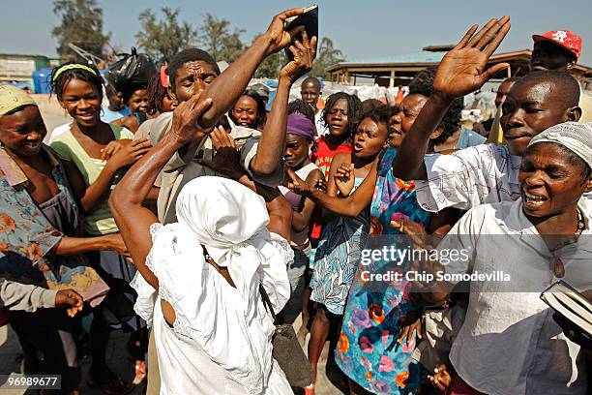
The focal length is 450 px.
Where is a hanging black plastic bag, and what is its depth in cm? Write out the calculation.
Pixel: (131, 70)
Edges: (104, 77), (153, 63)
Size in the image = √((153 − 104)² + (77 − 63)²) = 51 px
Actual size ≈ 33.5 cm
Distance from the camera = focal length × actual size ÷ size in the image = 450 × 33.5 ÷ 51 = 295.6 cm
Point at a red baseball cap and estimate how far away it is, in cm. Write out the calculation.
Pixel: (562, 40)
Edges: (533, 35), (580, 45)
Size in the image = √((580 − 533)² + (45 − 35)²) = 48 px
Actual size ≈ 22.5 cm
Distance from the camera = focal length × actual size ÷ size in the image = 450 × 22.5 ÷ 48 = 210.9 cm
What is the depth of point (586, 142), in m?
1.210
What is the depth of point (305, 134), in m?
2.357
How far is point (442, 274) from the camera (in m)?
1.457
